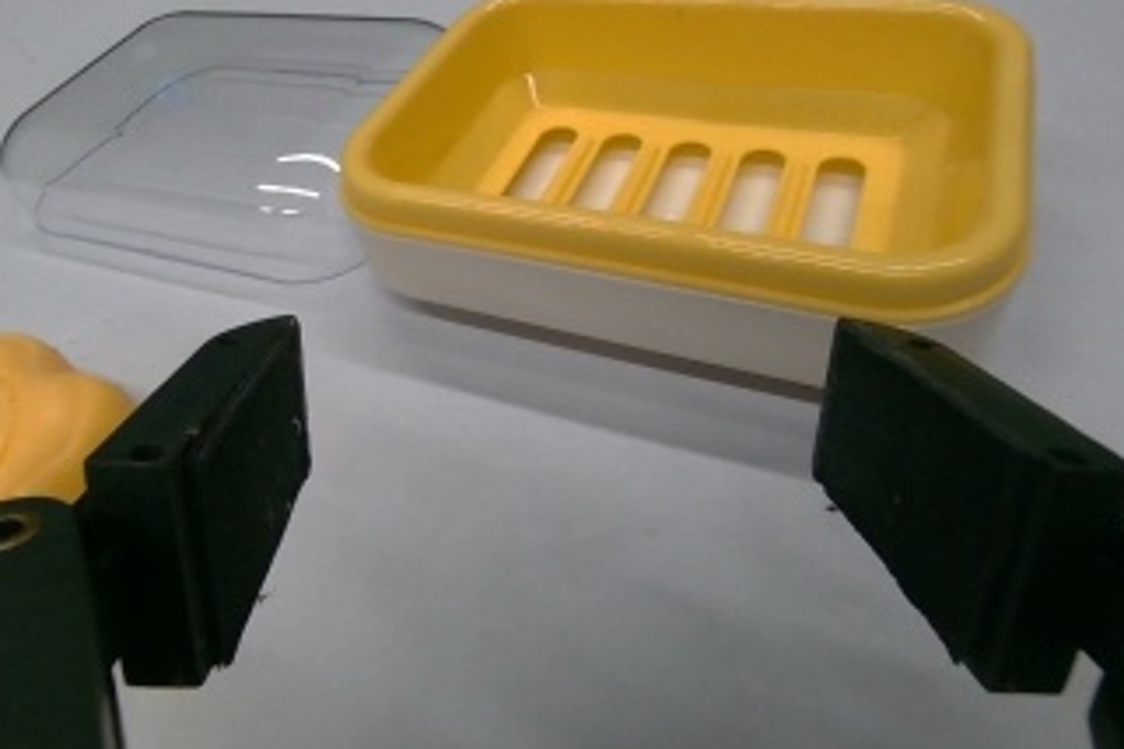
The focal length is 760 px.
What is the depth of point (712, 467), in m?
0.138
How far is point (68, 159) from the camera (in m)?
0.252
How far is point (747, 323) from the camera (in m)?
0.130
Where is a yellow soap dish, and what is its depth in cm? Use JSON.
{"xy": [681, 173], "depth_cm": 18.5}
